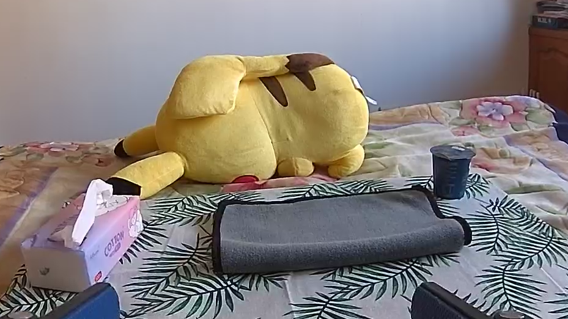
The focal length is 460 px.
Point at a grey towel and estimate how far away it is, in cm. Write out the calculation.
Pixel: (338, 232)
Opposite edges: (211, 243), (464, 221)
Apparent size = √((464 - 211)² + (243 - 221)²) = 254 px
Real size ≈ 29.0 cm
Depth = focal length × real size / apparent size = 460 × 29.0 / 254 = 52.5 cm
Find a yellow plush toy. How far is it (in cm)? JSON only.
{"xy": [258, 119], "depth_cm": 78.3}
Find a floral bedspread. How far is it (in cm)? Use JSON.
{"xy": [565, 154], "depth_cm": 84.5}
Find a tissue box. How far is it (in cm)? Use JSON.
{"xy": [87, 247], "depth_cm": 44.3}
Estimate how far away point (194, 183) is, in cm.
77.8
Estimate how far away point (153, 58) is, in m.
1.737
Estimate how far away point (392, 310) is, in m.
0.404
